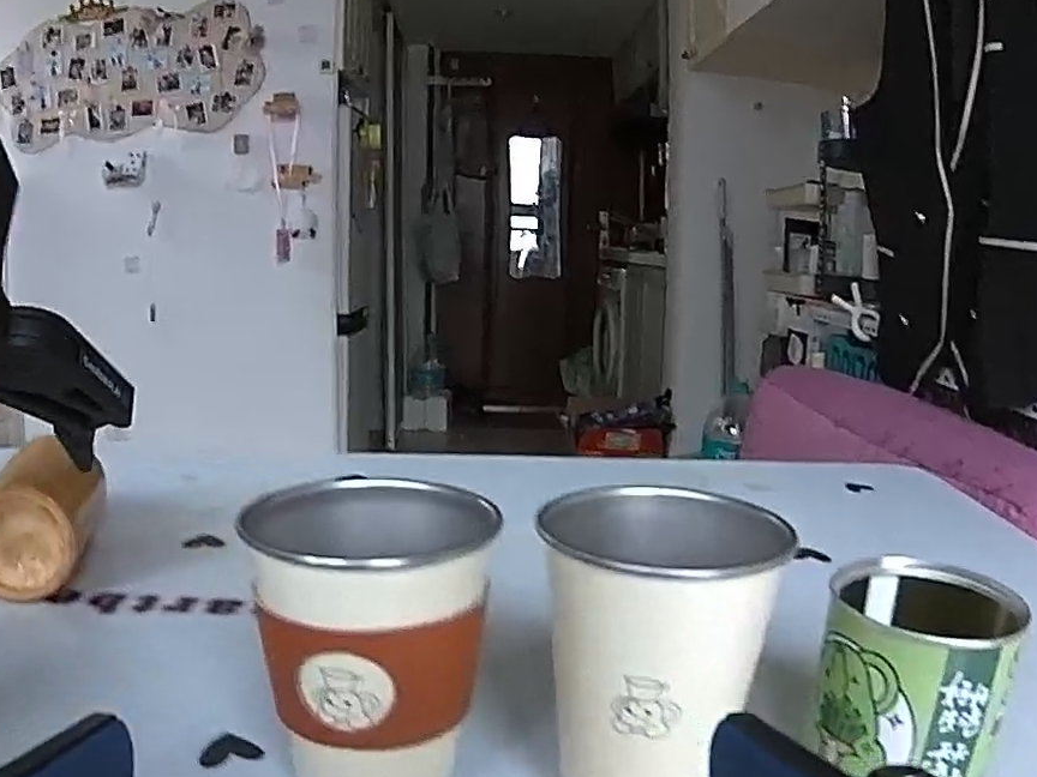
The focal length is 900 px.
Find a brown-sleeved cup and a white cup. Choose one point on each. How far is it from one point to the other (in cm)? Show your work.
Brown-sleeved cup: at (372, 574), depth ≈ 24.1 cm
White cup: at (665, 579), depth ≈ 23.3 cm
Offset across the image ≈ 7.8 cm
Depth offset = 24.1 − 23.3 = 0.8 cm
Straight-line distance = √(offset across the image² + depth offset²) = √(7.8² + 0.8²) = 7.8 cm
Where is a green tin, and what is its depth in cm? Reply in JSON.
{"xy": [919, 644], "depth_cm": 23.4}
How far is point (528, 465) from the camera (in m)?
0.728
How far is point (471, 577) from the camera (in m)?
0.257
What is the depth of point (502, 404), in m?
4.579
